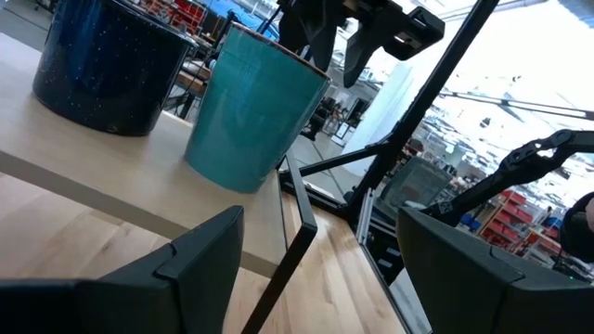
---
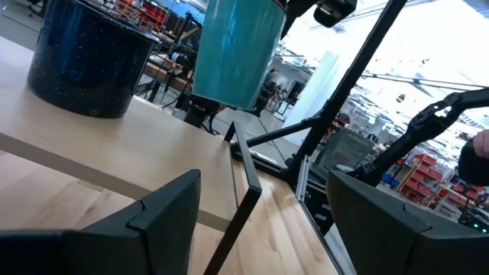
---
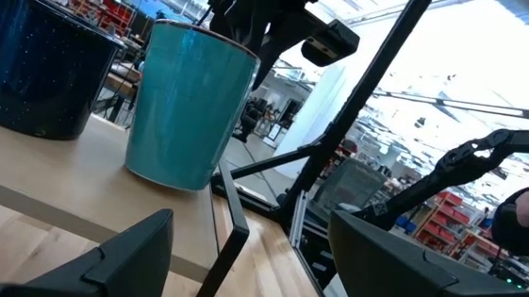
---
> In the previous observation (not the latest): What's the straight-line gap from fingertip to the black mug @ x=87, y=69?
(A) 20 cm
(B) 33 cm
(A)
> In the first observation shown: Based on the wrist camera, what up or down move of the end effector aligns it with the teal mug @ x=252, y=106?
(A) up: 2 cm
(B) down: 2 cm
(A)
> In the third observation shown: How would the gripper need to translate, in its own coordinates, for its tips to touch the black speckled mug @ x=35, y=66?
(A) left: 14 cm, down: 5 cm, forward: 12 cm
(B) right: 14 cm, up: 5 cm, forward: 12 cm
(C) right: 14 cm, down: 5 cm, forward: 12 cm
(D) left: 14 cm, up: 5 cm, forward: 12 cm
(D)
